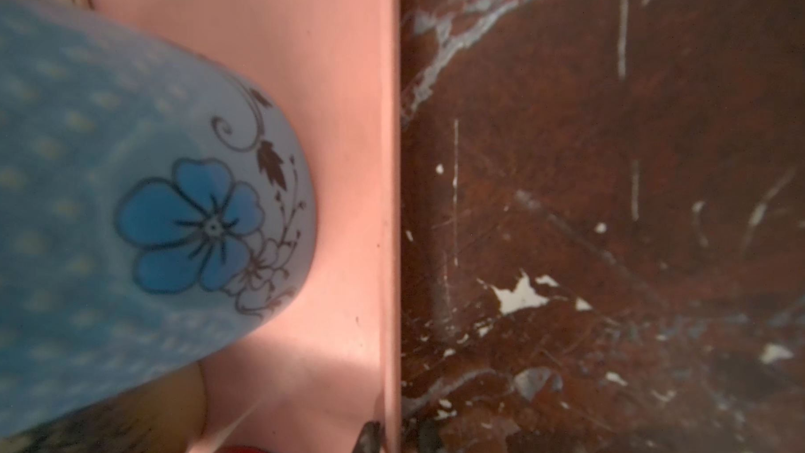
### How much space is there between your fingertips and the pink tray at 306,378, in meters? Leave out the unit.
0.034

